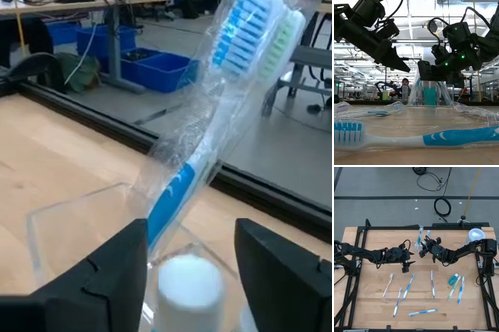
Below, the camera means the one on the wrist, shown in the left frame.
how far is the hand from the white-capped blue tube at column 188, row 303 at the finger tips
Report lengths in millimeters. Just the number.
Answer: 26
